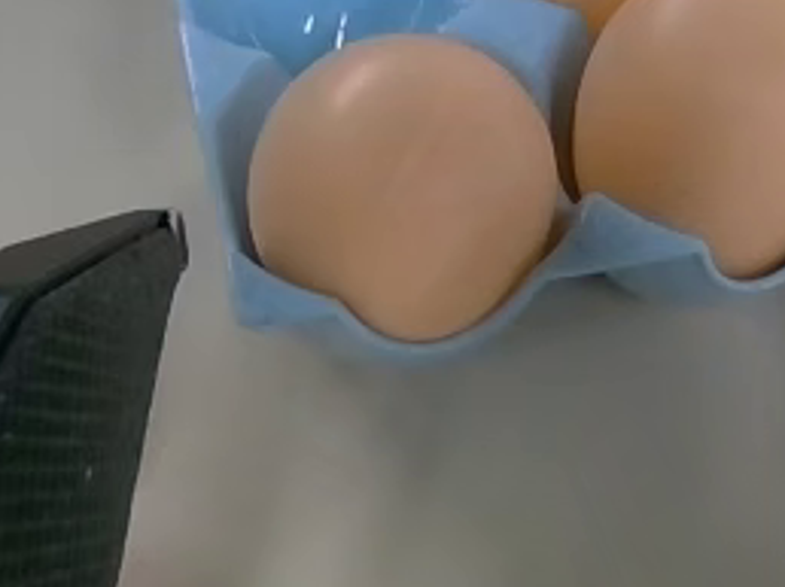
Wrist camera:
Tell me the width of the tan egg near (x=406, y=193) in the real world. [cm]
Approximately 4cm.
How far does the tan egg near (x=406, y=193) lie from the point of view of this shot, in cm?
The tan egg near (x=406, y=193) sits about 15cm away.
